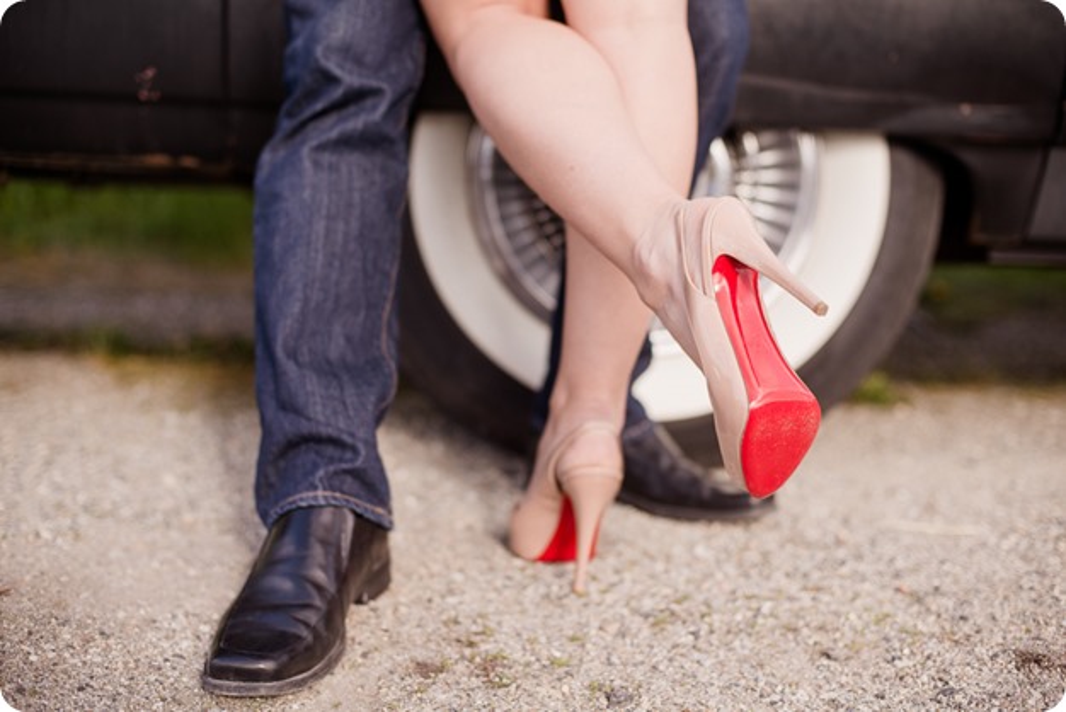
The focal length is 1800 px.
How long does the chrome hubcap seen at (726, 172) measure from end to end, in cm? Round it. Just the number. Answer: 38
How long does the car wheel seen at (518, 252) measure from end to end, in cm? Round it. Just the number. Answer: 59
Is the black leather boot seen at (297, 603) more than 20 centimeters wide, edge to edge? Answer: No.
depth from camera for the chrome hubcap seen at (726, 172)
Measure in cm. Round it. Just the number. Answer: 202
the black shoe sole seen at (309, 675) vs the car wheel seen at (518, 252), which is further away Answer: car wheel
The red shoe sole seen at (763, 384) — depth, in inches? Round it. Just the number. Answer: 54
